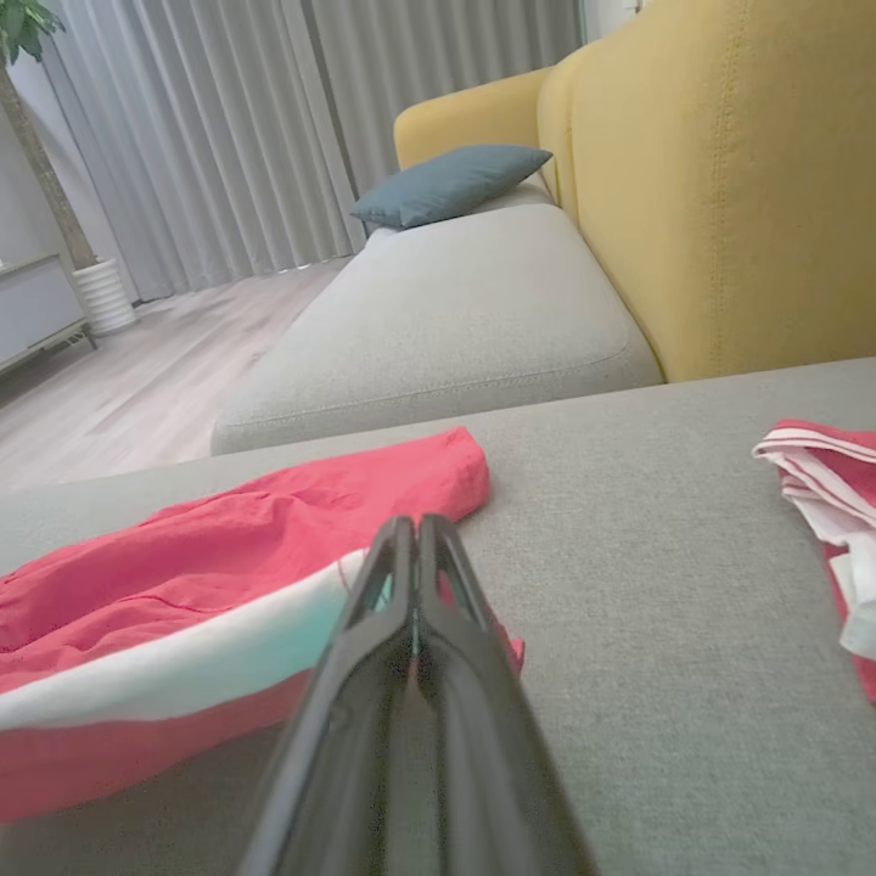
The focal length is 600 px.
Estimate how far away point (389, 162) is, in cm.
348.9
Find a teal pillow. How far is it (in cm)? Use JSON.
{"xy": [442, 186], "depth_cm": 162.6}
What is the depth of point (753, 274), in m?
0.521
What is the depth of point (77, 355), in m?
3.070
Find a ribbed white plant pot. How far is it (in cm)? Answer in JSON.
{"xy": [107, 305], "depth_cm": 331.7}
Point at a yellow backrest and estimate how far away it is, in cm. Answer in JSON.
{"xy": [815, 147], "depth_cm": 45.8}
